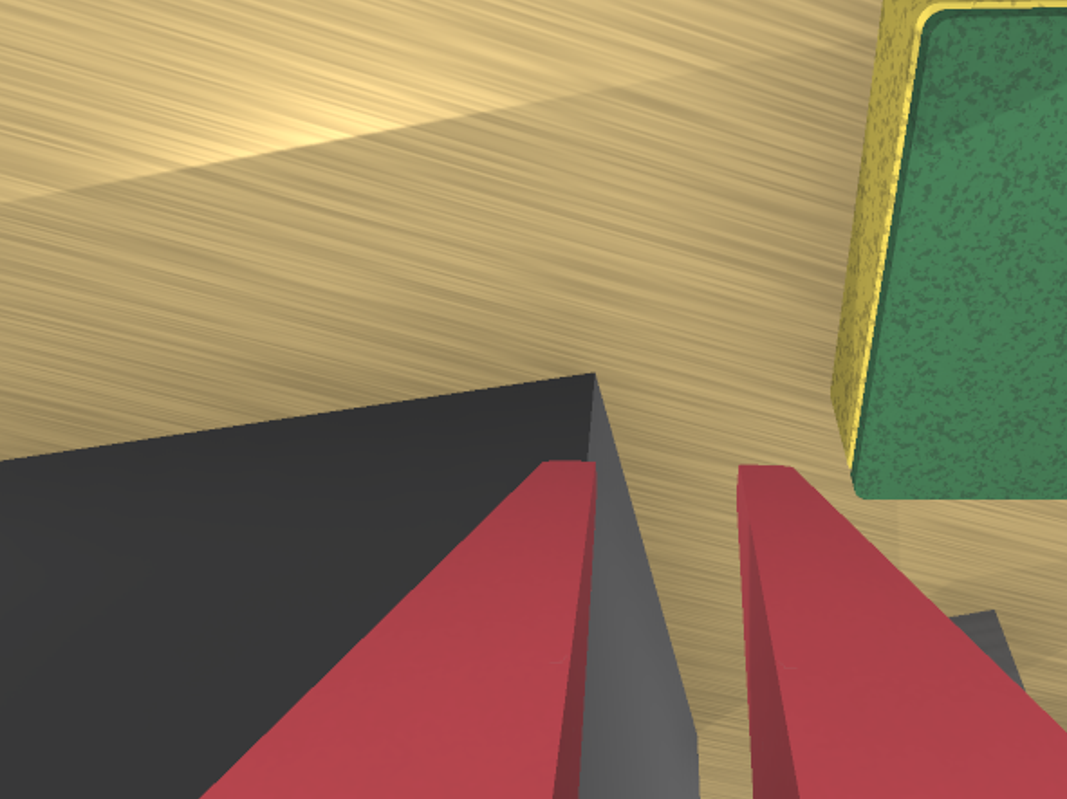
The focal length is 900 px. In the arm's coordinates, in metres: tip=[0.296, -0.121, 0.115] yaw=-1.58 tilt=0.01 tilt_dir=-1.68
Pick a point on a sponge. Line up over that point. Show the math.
Sponge: at (1057, 222)
Going straight down, the gripper lands at: (662, 215)
Gap right in the image ~ 0.056 m
Gap up in the image ~ 0.017 m
Image right, in the arm's axes = (cos(yaw), sin(yaw)) = (cos(-1.58), sin(-1.58)) = (-0.009, -1.000)
Image up, in the arm's axes = (-sin(yaw), cos(yaw)) = (1.000, -0.009)
Move = gap right * image right + gap up * image up = 0.056 * (-0.009, -1.000) + 0.017 * (1.000, -0.009) = (0.016, -0.056) m
Target = tip + move = (0.296, -0.121) + (0.016, -0.056) = (0.312, -0.177) m
Length of the move = sqrt(0.016**2 + (-0.056)**2) = 0.058 m
Lined up to begin with (within 0.02 m)? 0.058 >= 0.02, so no
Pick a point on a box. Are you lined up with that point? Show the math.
Box: at (273, 581)
Going straight down, the gripper lands at: (662, 215)
Gap right in the image ~ -0.065 m
Gap up in the image ~ -0.046 m
Image right, in the arm's axes = (cos(yaw), sin(yaw)) = (cos(-1.58), sin(-1.58)) = (-0.009, -1.000)
Image up, in the arm's axes = (-sin(yaw), cos(yaw)) = (1.000, -0.009)
Move = gap right * image right + gap up * image up = -0.065 * (-0.009, -1.000) + (-0.046) * (1.000, -0.009) = (-0.045, 0.065) m
Target = tip + move = (0.296, -0.121) + (-0.045, 0.065) = (0.251, -0.056) m
Length of the move = sqrt((-0.045)**2 + 0.065**2) = 0.079 m
Lined up (within 0.02 m)? 0.079 >= 0.02, so no
